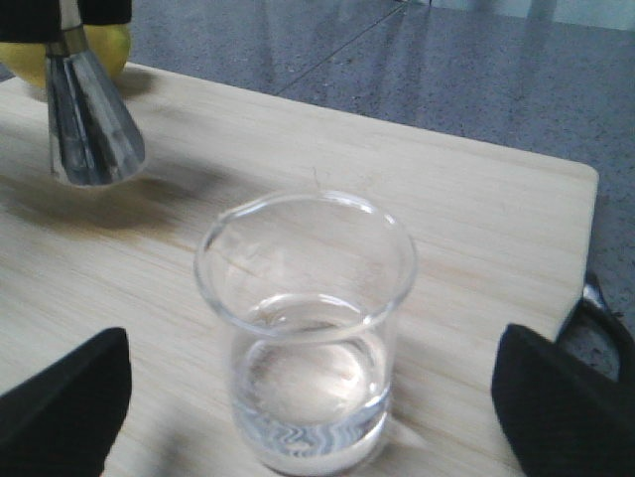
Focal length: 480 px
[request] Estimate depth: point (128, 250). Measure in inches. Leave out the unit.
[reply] 7.7
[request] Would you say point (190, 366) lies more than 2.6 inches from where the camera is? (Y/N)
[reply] Y
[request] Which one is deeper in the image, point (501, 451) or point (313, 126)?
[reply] point (313, 126)
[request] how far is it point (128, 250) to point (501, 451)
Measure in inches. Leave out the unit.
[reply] 5.9
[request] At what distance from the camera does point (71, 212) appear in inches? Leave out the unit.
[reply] 8.5
